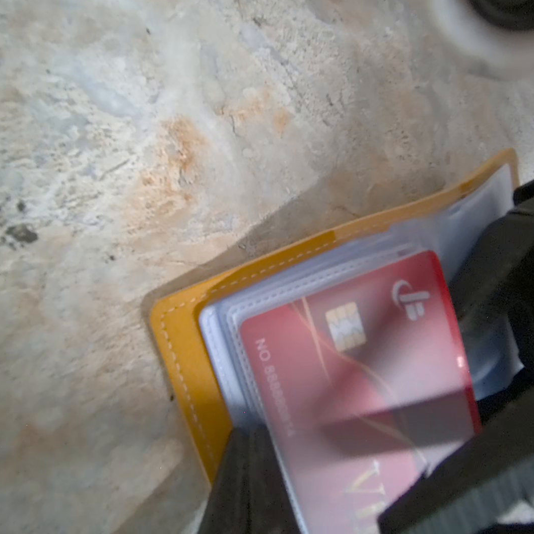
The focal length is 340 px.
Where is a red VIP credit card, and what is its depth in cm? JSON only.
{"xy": [356, 354], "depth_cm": 8.7}
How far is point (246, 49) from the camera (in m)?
0.10
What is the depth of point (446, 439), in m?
0.09
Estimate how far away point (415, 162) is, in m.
0.14
